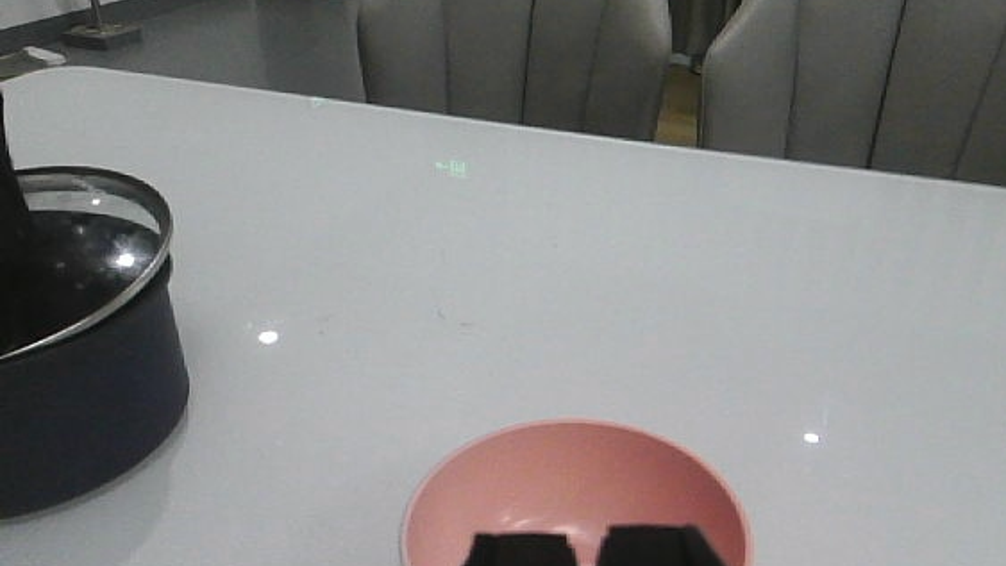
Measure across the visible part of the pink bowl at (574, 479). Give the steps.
Real size ≈ 13.5 cm
Opposite edges: (403, 530), (729, 490)
Size in the image = √((729 − 403)² + (530 − 490)²) = 328 px
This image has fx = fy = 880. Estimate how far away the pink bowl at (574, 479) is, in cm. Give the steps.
Depth = focal length × real size / size in the image = 880 × 13.5 / 328 = 36.2 cm
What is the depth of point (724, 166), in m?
0.843
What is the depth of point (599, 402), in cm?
51.4
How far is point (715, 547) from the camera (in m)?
0.359
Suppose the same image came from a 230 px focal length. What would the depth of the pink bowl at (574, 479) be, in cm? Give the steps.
Depth = focal length × real size / size in the image = 230 × 13.5 / 328 = 9.5 cm
